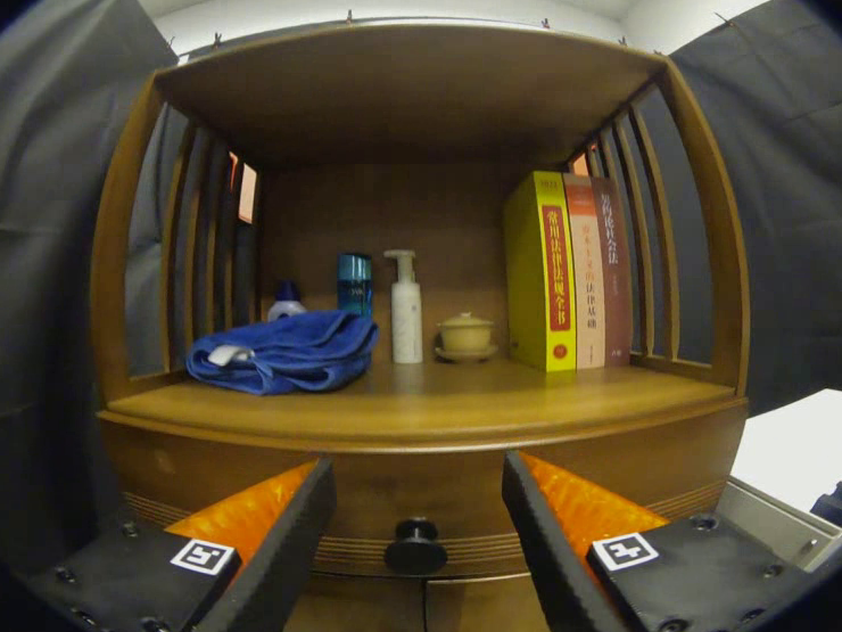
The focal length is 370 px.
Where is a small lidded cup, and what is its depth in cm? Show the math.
Pixel: (467, 335)
Edges: (437, 337), (493, 337)
Size in the image = 493 - 437 = 56 px
True size ≈ 7.8 cm
Depth = focal length × true size / size in the image = 370 × 7.8 / 56 = 51.5 cm
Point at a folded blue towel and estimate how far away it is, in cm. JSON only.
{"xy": [285, 352], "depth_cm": 34.1}
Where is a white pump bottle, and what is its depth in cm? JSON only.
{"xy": [405, 310], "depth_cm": 55.4}
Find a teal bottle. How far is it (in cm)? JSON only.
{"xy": [353, 284], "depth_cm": 52.8}
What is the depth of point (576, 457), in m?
0.226
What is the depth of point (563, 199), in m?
0.429
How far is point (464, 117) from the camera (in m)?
0.446
